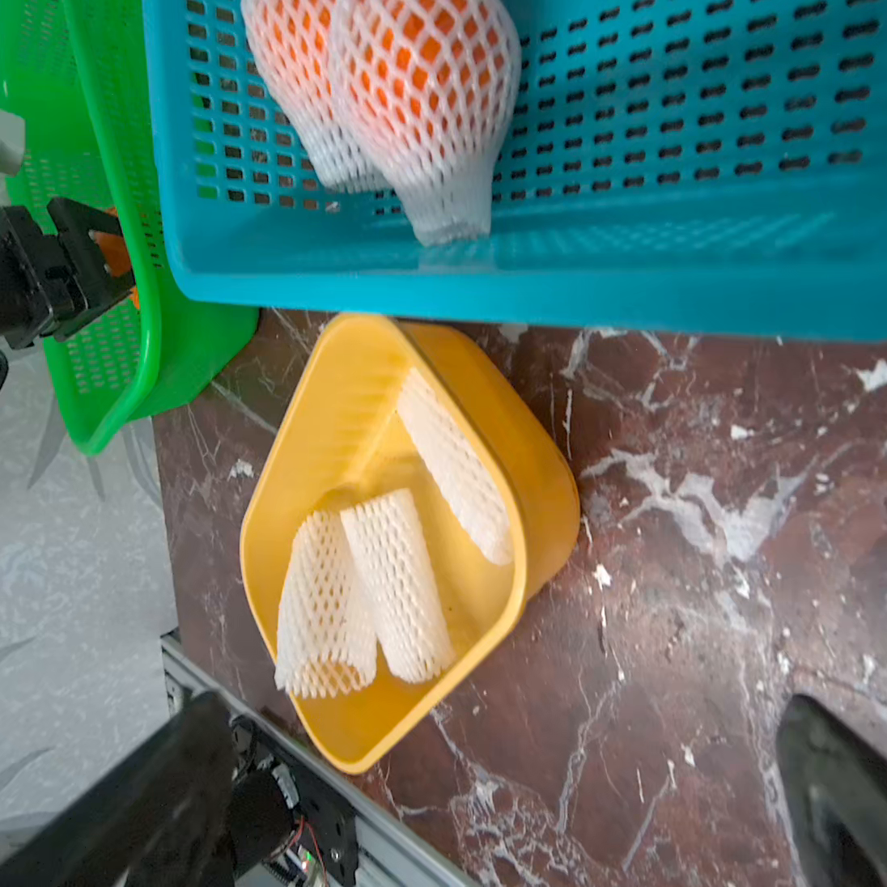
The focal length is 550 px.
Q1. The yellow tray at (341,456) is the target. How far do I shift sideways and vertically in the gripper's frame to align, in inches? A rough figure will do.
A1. left: 4 and down: 4

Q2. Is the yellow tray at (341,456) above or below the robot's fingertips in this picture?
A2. above

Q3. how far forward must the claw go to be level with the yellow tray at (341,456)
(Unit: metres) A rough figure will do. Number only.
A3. 0.24

